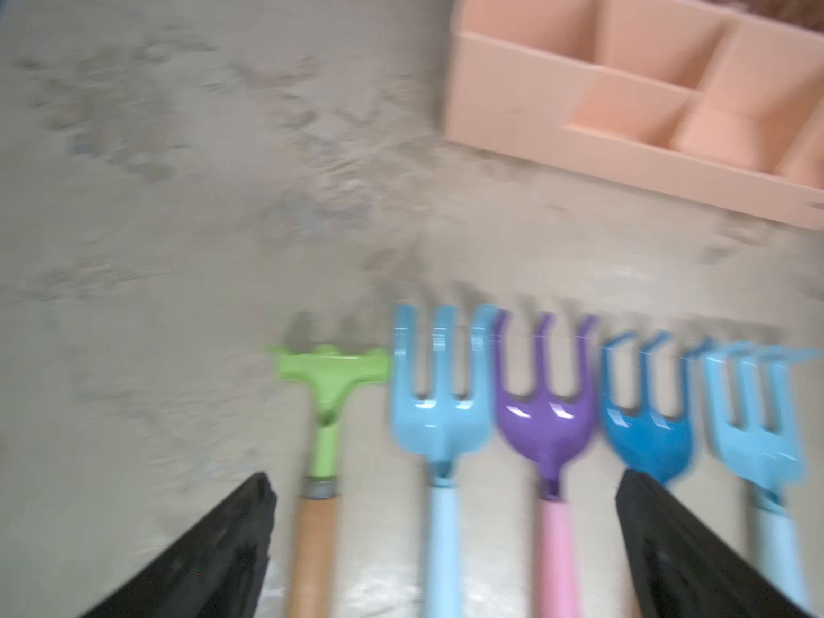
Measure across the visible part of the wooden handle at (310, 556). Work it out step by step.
Actual size ≈ 2.0 cm
Edge pixels: (294, 556), (333, 558)
Size in the image = √((333 - 294)² + (558 - 556)²) = 39 px
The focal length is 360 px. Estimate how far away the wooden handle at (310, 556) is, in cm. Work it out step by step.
Distance from the camera = focal length · actual size / size in the image = 360 · 2.0 / 39 = 18.5 cm
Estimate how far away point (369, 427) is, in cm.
22.6
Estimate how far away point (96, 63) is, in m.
0.264
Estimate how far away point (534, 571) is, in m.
0.217
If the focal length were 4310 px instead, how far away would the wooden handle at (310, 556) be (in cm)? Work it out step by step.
Distance from the camera = focal length · actual size / size in the image = 4310 · 2.0 / 39 = 221.0 cm
